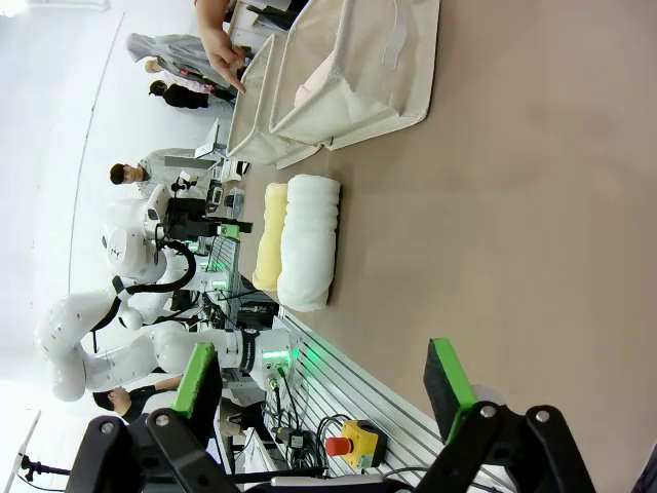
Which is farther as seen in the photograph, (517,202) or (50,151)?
(50,151)

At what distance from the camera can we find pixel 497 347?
29.6 centimetres

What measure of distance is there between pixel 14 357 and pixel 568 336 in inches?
227.61

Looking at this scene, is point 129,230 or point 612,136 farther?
point 129,230

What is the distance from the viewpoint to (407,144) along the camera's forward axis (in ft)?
1.468

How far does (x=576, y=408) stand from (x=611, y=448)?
44 mm

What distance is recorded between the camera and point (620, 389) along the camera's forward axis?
0.620 ft

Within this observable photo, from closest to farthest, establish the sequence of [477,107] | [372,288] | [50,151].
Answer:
[477,107] → [372,288] → [50,151]

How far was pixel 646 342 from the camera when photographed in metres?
0.178

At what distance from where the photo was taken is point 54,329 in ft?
2.155

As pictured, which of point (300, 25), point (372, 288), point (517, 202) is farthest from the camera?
point (300, 25)

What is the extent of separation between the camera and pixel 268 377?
1033mm

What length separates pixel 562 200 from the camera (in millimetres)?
253

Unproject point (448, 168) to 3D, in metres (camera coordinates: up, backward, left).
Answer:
(0.092, -0.379, -0.126)

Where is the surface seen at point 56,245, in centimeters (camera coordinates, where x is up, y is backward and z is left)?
(12.4, -407.0, 367.2)

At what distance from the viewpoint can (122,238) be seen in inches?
26.91

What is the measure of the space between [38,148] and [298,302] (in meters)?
5.435

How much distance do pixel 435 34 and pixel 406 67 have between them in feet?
0.217

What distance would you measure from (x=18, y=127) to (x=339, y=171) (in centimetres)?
562.5

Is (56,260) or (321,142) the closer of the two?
(321,142)

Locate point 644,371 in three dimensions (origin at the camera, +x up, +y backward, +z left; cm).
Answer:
(-7.7, -17.5, -20.8)

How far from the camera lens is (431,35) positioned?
15.82 inches

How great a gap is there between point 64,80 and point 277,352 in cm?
556.4
